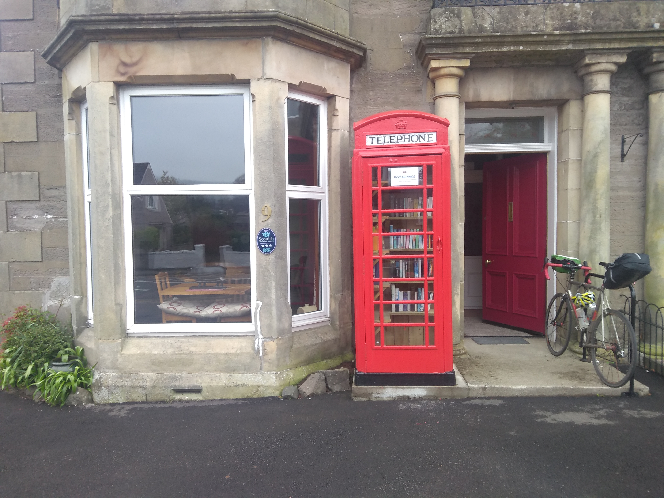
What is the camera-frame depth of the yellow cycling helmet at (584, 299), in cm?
484.8
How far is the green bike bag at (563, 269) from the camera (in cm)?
514.8
